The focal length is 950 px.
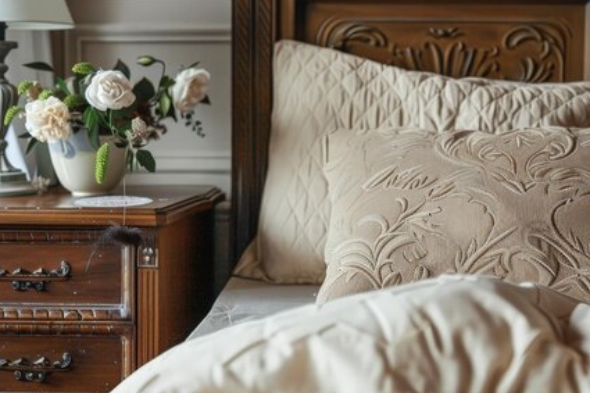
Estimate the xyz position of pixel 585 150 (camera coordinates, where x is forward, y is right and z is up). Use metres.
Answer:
(1.82, 0.56, 0.09)

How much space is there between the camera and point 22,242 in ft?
6.31

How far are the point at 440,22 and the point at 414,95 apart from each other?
30cm

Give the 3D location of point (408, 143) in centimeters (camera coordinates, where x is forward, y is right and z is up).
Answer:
(192, 23, 11)

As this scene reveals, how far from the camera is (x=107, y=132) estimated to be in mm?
2134

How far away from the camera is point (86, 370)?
76.0 inches

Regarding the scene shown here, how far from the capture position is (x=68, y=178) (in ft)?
7.09

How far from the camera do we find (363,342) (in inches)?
37.1

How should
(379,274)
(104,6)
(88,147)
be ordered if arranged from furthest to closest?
1. (104,6)
2. (88,147)
3. (379,274)

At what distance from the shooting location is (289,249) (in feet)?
7.04

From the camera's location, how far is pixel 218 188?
259 cm

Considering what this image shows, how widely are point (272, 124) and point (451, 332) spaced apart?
1407mm

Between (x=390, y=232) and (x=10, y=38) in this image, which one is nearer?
(x=390, y=232)

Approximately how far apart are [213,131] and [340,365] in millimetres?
1722

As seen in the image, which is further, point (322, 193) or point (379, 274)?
point (322, 193)

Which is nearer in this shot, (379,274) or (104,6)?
(379,274)

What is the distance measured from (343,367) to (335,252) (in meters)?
0.83

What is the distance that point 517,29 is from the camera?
2.40 m

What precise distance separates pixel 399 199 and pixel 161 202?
1.83 ft

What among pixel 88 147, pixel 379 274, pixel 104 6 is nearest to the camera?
pixel 379 274

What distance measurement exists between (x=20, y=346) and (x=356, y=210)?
28.8 inches

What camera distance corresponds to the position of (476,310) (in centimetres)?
96

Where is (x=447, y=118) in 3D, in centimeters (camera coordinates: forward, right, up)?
(217, 35, 18)
